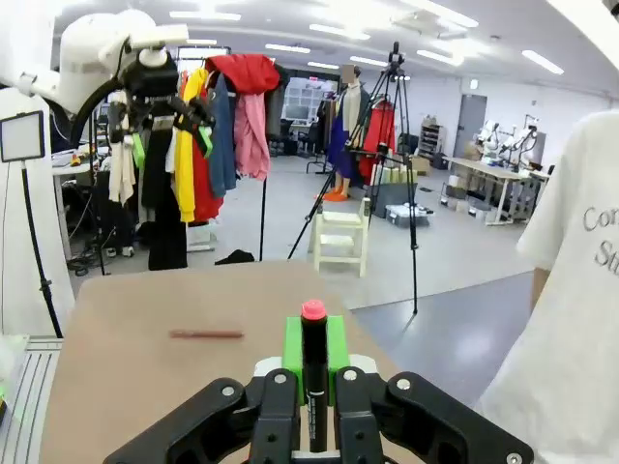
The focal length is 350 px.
<question>Under 500 cm from the camera, the spot at column 397, row 253?</question>
<answer>Yes.</answer>
<question>Under 80 cm from the camera, the spot at column 70, row 387?</question>
<answer>Yes.</answer>
<question>Under 30 cm from the camera, the spot at column 101, row 282?</question>
<answer>No.</answer>
<question>Under 1100 cm from the camera, the spot at column 280, row 197?</question>
<answer>Yes.</answer>
<question>Under 30 cm from the camera, the spot at column 103, row 283?</question>
<answer>No.</answer>
<question>Under 70 cm from the camera, the spot at column 85, row 39?</question>
<answer>Yes.</answer>
<question>The spot at column 85, row 39 to the spot at column 103, row 283, how far?</question>
<answer>Approx. 56.8 cm.</answer>
